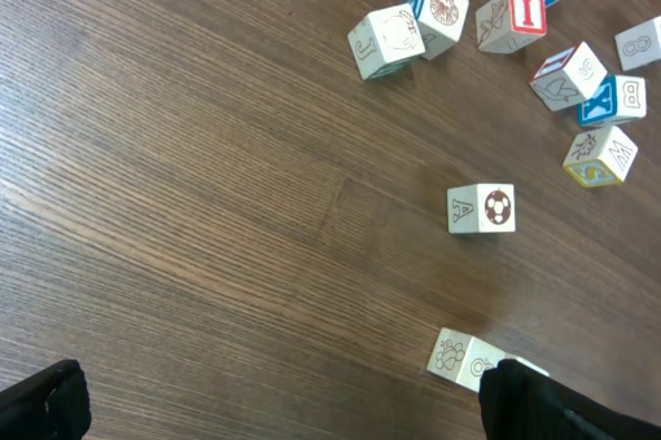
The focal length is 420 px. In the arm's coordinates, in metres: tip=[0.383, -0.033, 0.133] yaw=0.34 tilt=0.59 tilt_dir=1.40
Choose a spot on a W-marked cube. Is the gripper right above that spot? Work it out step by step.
W-marked cube: pixel (599, 159)
Going straight down, the gripper lands at: (207, 307)
Gap right in the picture: about 0.267 m
Gap up in the picture: about 0.099 m
Picture right, in the arm's axes = (cos(yaw), sin(yaw)) = (cos(0.34), sin(0.34)) = (0.943, 0.333)
Picture up, in the arm's axes = (-sin(yaw), cos(yaw)) = (-0.333, 0.943)
Move = gap right * picture right + gap up * picture up = 0.267 * (0.943, 0.333) + 0.099 * (-0.333, 0.943) = (0.219, 0.182) m
Target = tip + move = (0.383, -0.033) + (0.219, 0.182) = (0.602, 0.149) m
Length of the move = sqrt(0.219^2 + 0.182^2) = 0.285 m
Lined up (within 0.02 m)? 0.285 >= 0.02, so no
